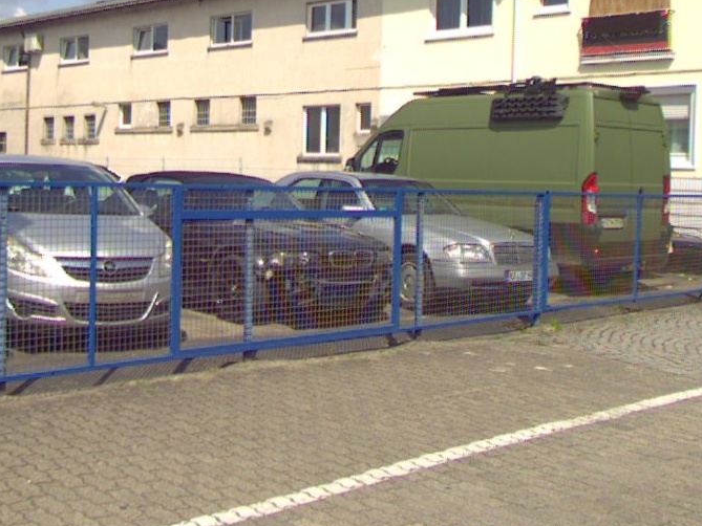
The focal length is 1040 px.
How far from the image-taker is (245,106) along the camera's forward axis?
3845 centimetres

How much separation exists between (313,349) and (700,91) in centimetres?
1798

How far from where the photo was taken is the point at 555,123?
1339 cm

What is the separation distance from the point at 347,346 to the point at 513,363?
127 centimetres

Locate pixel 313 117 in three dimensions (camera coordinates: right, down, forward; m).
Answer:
(-1.17, -4.15, 30.95)

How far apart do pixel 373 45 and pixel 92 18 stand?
44.4ft

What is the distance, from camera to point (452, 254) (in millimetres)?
11068

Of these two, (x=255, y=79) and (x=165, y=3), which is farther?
(x=165, y=3)

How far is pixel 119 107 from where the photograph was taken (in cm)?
3699

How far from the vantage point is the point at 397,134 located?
49.3 ft

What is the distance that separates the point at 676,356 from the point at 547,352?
3.57 ft

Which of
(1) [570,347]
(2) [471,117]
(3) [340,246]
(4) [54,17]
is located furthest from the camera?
(4) [54,17]

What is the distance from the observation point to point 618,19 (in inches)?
971

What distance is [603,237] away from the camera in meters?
13.2

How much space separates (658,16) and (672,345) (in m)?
16.1

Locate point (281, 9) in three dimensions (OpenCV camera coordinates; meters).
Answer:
(-2.14, -7.46, 31.65)

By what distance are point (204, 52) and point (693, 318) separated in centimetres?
2493

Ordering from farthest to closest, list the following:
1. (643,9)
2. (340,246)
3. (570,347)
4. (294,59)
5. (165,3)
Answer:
(165,3), (294,59), (643,9), (570,347), (340,246)

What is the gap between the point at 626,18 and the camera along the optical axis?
24592 millimetres

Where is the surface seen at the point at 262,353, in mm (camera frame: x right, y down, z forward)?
(-682, 655, 7915)

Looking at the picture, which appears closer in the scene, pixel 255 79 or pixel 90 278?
pixel 90 278

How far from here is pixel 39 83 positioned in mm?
40276

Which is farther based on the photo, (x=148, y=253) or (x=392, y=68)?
(x=392, y=68)
